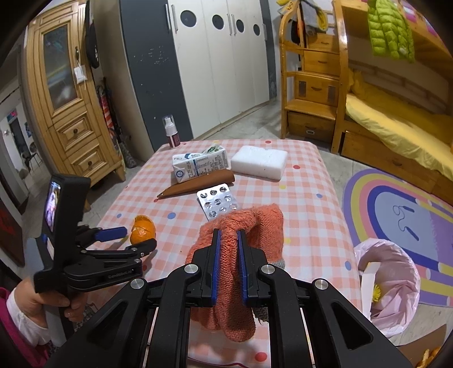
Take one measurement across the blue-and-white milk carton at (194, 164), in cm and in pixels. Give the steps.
True size ≈ 10.6 cm
Endpoints: (173, 170), (227, 155)
Size in pixels = √((227 − 173)² + (170 − 155)²) = 56 px
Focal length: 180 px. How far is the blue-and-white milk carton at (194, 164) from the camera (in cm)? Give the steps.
Distance = focal length × true size / size in pixels = 180 × 10.6 / 56 = 34.1 cm
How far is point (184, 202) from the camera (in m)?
0.296
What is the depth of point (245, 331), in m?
0.090
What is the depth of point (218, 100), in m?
1.449
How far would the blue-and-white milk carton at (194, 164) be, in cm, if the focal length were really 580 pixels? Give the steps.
Distance = focal length × true size / size in pixels = 580 × 10.6 / 56 = 109.8 cm
